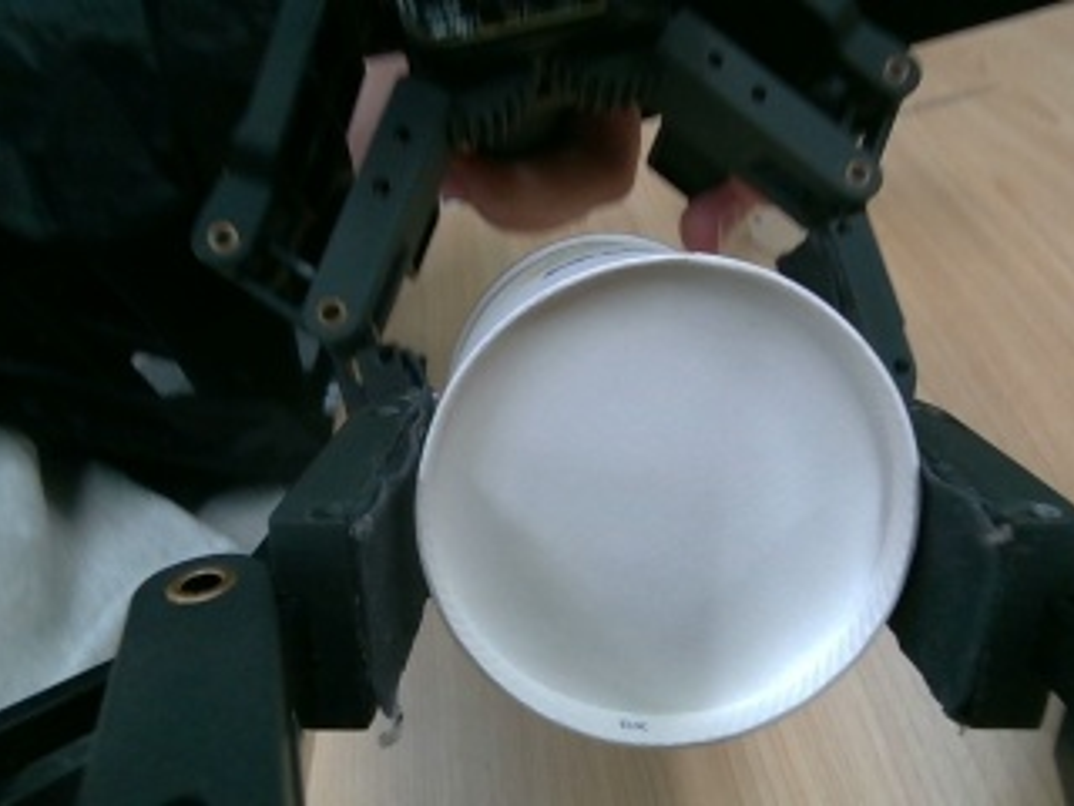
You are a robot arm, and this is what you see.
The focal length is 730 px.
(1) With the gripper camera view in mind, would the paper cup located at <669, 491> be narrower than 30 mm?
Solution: No
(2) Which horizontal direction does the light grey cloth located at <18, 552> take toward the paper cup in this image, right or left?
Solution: Right
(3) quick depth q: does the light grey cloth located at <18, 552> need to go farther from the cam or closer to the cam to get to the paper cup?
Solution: Closer
